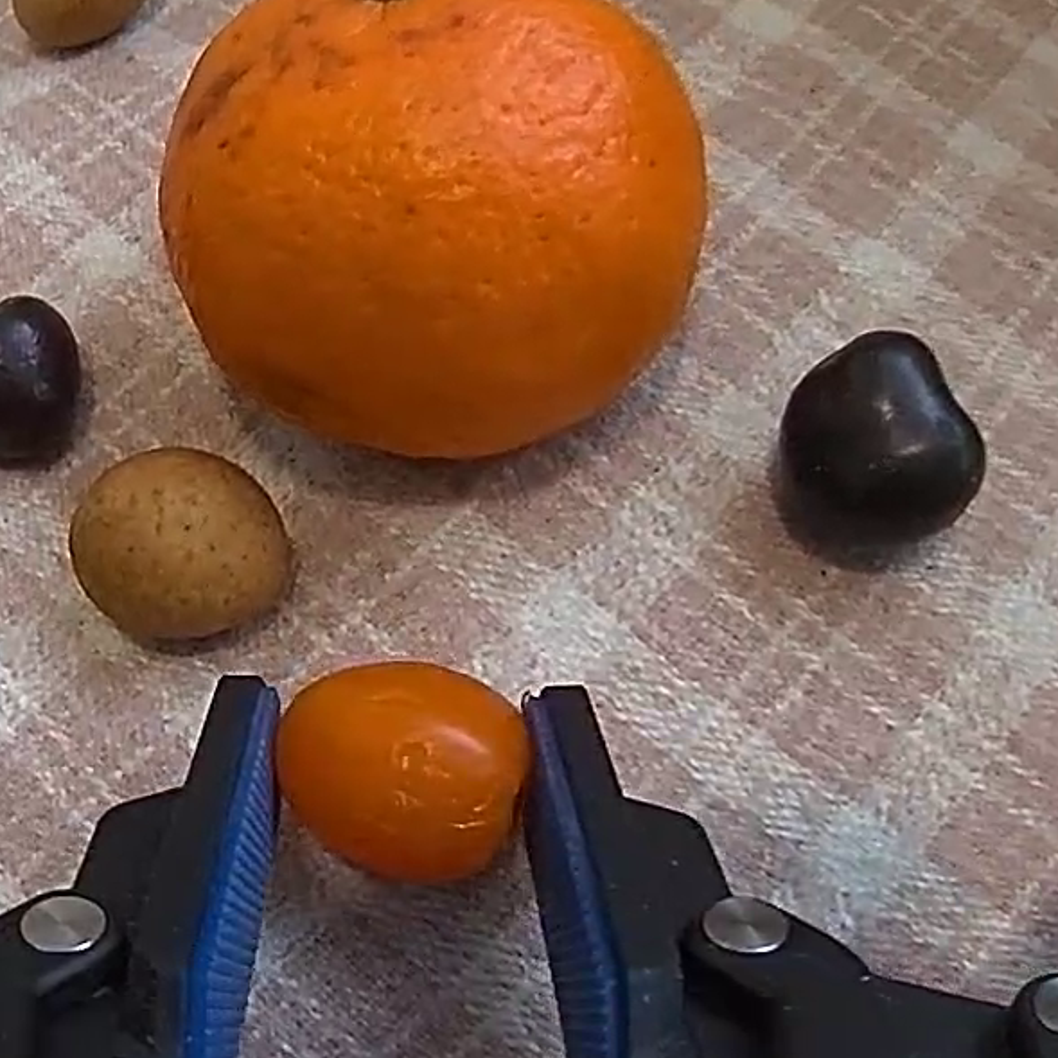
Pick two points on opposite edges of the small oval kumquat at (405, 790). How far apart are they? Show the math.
Actual size ≈ 2.4 cm
Edge pixels: (405, 661), (405, 882)
Size in pixels = 882 − 661 = 221 px
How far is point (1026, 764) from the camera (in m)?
0.12
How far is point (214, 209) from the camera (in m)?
0.13
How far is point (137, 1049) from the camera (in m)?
0.07
